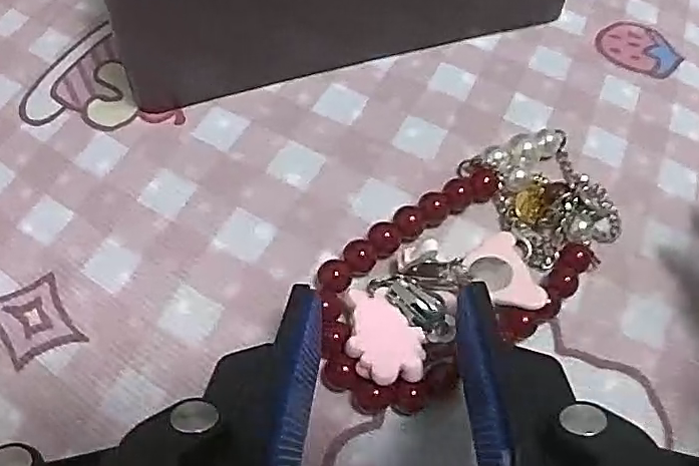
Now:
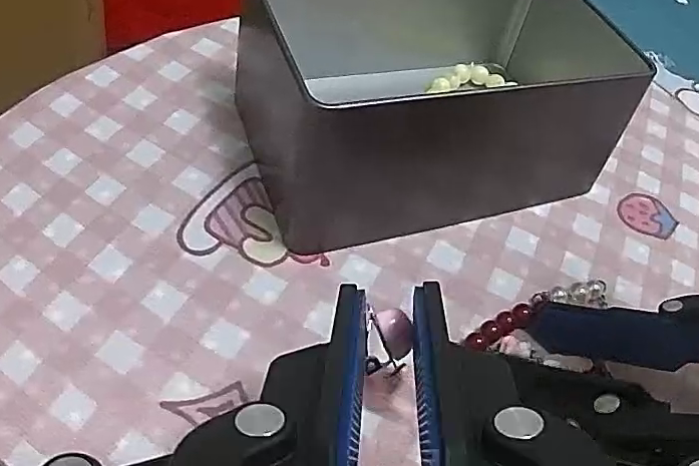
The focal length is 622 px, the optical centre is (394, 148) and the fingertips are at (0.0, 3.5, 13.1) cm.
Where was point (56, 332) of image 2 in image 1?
out of view
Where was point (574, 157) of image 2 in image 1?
out of view
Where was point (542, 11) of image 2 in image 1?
out of view
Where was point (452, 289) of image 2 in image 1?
[340, 142]
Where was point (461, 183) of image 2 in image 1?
[363, 11]
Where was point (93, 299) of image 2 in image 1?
out of view
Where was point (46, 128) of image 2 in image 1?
out of view
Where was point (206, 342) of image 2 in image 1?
[24, 226]
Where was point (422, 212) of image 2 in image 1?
[311, 51]
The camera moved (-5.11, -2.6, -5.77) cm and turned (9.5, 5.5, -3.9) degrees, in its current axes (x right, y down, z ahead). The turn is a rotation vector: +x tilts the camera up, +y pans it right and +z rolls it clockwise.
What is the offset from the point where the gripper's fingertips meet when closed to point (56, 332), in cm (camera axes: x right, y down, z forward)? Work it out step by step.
In image 1: out of view, so can't triangulate
Depth ~ 17.0 cm
Right of the camera ~ -10.7 cm
Down from the camera ~ 5.8 cm
From the fingertips = (right, down, depth) - fingertips = (-10.7, 5.8, 17.0) - (0.0, 3.5, 13.1) = (-10.7, 2.3, 3.9) cm
Between the fingers? no
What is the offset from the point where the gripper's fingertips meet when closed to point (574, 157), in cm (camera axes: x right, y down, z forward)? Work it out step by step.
In image 1: out of view, so can't triangulate
Depth ~ 24.3 cm
Right of the camera ~ 7.2 cm
Down from the camera ~ 0.4 cm
From the fingertips = (right, down, depth) - fingertips = (7.2, 0.4, 24.3) - (0.0, 3.5, 13.1) = (7.2, -3.1, 11.2) cm
Between the fingers? no
